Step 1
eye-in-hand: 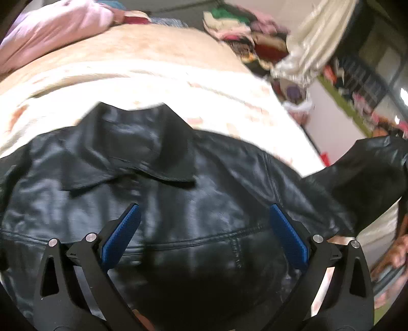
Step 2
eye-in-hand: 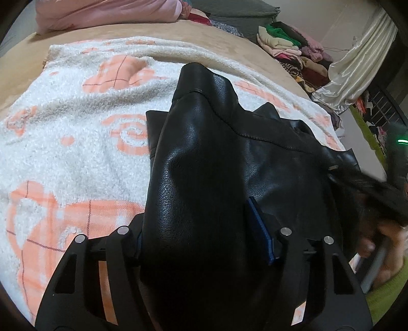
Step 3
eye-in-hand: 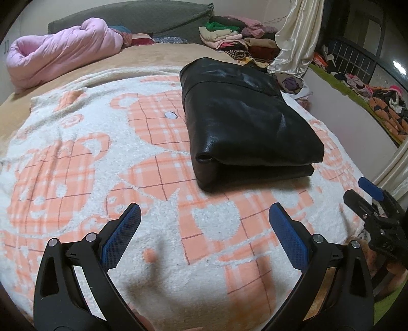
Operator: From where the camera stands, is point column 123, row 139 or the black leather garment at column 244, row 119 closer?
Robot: The black leather garment at column 244, row 119.
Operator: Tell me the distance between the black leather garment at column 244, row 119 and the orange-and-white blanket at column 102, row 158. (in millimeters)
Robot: 212 mm.
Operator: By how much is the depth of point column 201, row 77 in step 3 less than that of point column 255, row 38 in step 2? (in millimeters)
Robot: 1046 mm.
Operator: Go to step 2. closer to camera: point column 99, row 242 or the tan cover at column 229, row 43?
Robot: Point column 99, row 242.
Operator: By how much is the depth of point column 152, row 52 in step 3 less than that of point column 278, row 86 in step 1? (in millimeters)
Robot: 348 mm.
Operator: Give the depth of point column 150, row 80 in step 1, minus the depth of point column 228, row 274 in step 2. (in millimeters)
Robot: 250 mm.
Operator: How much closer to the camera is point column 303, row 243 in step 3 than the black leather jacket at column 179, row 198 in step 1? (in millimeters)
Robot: 124 mm.
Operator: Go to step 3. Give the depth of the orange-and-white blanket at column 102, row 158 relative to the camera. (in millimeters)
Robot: 203 mm.
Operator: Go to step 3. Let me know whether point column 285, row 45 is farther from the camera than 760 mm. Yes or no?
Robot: Yes.
